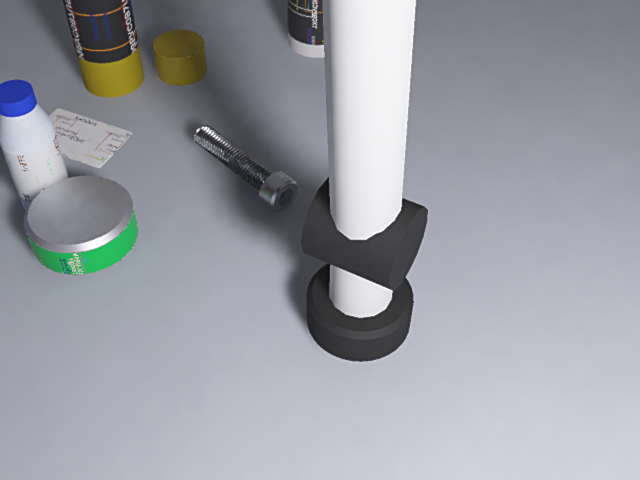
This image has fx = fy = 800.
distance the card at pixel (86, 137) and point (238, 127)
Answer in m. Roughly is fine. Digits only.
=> 0.14
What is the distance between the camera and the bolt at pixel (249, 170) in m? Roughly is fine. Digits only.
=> 0.69
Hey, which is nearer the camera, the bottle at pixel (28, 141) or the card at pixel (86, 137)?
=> bottle
